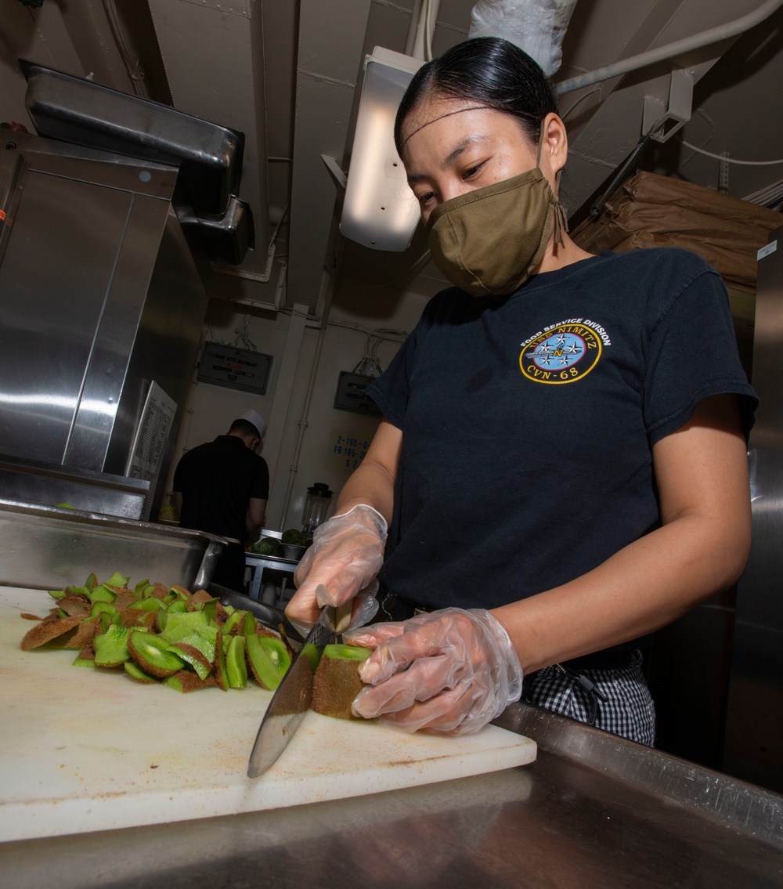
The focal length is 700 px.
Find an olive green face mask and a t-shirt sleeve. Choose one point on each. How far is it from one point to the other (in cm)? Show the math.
Olive green face mask: at (496, 234), depth: about 87.2 cm
T-shirt sleeve: at (694, 359), depth: about 72.9 cm
Difference in the image plane: about 25.2 cm
Depth difference = 87.2 - 72.9 = 14.3 cm
Distance = sqrt(difference in the image plane^2 + depth difference^2) = sqrt(25.2^2 + 14.3^2) = 29.0 cm
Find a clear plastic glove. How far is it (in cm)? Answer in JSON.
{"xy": [438, 672], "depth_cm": 61.1}
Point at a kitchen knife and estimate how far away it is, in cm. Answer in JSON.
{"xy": [295, 691], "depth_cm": 61.4}
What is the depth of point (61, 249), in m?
1.96
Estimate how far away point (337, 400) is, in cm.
411.5
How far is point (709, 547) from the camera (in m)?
0.67
